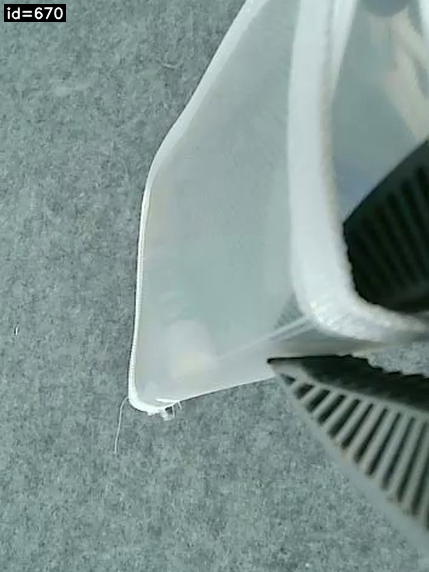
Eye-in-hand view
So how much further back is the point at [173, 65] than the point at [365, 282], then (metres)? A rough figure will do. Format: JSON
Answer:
{"result_m": 0.26}
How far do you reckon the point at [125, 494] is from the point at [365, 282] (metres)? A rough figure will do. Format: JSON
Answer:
{"result_m": 0.26}
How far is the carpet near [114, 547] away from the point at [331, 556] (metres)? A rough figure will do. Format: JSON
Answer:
{"result_m": 0.13}
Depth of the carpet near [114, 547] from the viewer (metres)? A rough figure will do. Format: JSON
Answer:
{"result_m": 0.31}
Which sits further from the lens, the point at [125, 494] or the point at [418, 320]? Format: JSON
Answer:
{"result": "point at [125, 494]"}
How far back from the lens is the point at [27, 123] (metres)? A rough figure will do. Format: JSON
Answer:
{"result_m": 0.41}
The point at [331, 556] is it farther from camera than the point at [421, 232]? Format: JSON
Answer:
{"result": true}
